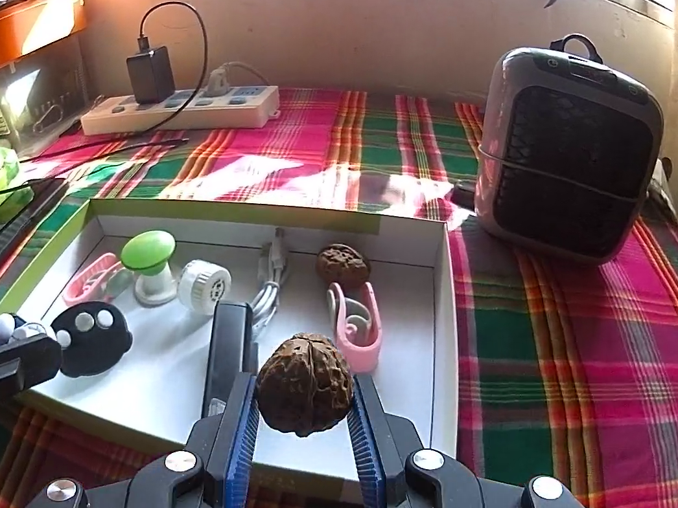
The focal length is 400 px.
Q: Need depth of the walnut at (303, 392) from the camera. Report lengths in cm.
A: 10.2 centimetres
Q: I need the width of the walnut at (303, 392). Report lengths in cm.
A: 2.7 centimetres
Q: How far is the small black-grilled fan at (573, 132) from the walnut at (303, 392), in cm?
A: 20.4 centimetres
